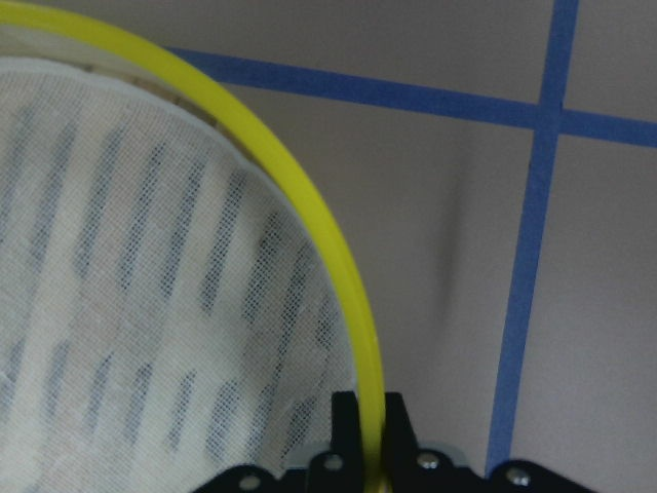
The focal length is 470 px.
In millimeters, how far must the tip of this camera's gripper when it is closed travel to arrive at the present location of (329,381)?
20

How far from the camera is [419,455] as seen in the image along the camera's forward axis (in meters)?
0.115

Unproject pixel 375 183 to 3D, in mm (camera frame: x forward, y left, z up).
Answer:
(184, -16, 23)

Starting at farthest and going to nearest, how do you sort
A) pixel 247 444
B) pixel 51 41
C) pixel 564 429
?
pixel 564 429
pixel 247 444
pixel 51 41

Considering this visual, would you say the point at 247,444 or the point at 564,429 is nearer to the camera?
the point at 247,444

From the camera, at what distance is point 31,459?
17.9 centimetres

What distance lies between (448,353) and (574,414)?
6.1 cm

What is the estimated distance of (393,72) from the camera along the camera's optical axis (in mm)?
182

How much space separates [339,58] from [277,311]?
0.322 feet

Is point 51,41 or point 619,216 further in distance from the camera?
point 619,216

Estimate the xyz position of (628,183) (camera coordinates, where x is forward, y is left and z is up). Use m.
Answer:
(0.192, -0.119, 0.024)

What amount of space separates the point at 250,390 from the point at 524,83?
0.518 ft

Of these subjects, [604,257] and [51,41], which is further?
[604,257]

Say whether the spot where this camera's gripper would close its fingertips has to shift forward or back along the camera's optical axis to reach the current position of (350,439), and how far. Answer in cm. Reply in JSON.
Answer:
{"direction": "back", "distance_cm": 3.4}

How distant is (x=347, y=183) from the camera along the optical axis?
0.603ft

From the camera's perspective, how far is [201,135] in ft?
0.551

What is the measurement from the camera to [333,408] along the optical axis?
146mm

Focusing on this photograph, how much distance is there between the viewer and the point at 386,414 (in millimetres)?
138

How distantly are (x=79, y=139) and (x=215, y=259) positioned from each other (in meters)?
0.064

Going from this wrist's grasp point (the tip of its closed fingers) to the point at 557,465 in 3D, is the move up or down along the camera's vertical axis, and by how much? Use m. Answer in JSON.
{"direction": "down", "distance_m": 0.034}

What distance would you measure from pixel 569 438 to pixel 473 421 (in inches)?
1.67

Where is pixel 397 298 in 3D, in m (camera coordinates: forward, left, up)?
(0.189, -0.025, -0.022)

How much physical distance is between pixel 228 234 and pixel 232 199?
0.042ft

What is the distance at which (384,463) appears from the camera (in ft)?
0.425

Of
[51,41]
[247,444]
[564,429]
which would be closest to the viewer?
[51,41]

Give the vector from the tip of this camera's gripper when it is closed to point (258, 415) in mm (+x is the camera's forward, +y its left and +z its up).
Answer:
(17, 39, -4)

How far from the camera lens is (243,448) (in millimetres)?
177
